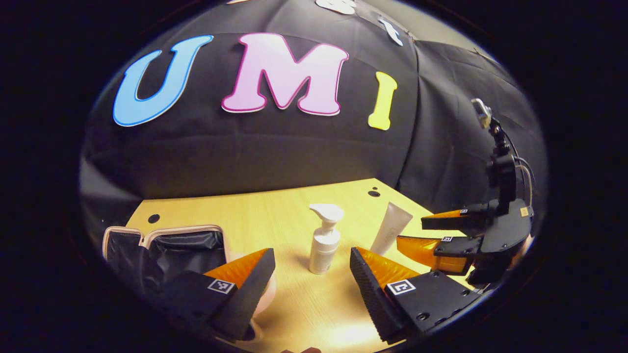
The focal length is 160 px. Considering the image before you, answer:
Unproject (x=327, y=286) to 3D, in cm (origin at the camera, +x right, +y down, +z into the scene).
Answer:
(2.0, 24.1, 24.9)

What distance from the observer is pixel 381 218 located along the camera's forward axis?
1.602ft

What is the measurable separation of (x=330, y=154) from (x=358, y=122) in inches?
6.85

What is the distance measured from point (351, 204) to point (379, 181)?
0.962ft

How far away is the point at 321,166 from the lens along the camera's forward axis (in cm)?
58.1

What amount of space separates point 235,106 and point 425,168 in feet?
3.091

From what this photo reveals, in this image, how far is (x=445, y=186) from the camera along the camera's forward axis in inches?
27.09

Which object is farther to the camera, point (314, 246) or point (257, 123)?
point (257, 123)

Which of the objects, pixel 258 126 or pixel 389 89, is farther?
pixel 389 89

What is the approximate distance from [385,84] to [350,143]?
348 mm

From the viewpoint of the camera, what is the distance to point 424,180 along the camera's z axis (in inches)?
30.37

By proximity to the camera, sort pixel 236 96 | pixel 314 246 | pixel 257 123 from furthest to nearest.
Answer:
pixel 257 123 → pixel 236 96 → pixel 314 246

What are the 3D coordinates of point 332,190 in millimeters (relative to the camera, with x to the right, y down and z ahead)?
(58, 50, 622)

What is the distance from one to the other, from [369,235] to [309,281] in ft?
0.755

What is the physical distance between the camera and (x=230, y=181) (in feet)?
1.519

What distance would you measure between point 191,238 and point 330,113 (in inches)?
21.84

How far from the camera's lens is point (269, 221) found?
427 millimetres

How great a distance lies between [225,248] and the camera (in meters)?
0.234

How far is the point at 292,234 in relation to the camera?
395 mm

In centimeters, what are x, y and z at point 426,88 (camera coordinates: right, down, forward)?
(64.7, -61.5, 60.6)

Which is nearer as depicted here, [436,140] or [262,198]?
[262,198]

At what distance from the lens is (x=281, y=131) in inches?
17.11

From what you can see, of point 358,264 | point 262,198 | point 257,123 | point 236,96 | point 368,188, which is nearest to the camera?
point 358,264
